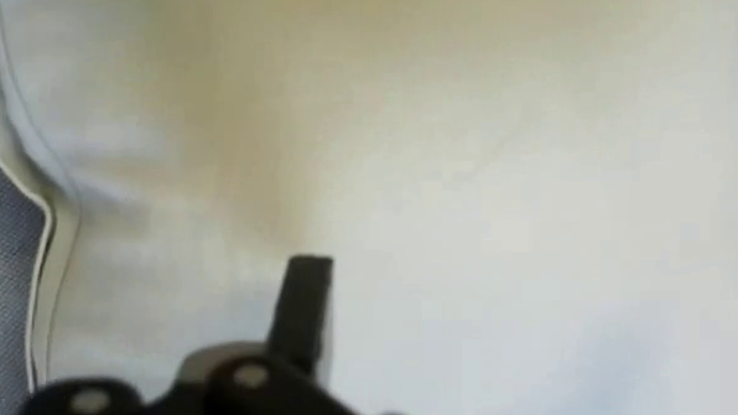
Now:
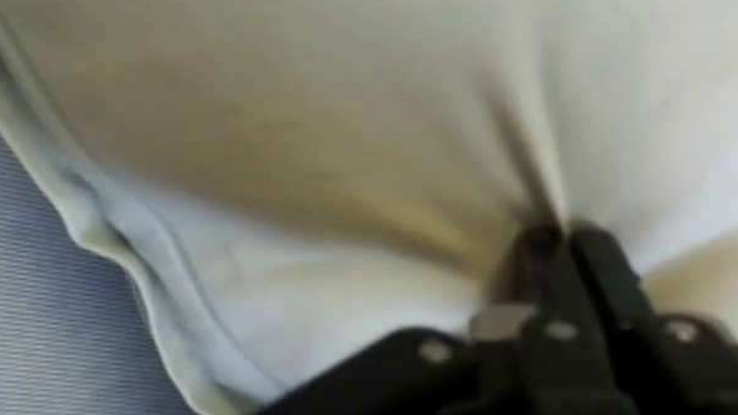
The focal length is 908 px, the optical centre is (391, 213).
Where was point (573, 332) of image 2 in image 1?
on the gripper
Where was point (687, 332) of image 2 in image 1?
on the gripper
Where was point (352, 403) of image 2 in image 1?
on the gripper
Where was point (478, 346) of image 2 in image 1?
on the gripper
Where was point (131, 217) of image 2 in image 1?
out of view
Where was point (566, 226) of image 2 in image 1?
moved
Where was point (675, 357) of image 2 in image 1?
on the gripper
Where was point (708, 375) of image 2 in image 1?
on the gripper
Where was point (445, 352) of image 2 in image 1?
on the gripper
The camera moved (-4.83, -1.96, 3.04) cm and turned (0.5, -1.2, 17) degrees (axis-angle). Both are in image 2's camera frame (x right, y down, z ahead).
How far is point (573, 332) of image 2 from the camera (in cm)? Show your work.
Same point in image 1: it moves with the camera, so can't triangulate
Estimated depth ≈ 12.9 cm
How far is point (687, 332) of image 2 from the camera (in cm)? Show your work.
Same point in image 1: it moves with the camera, so can't triangulate
Estimated depth ≈ 12.8 cm
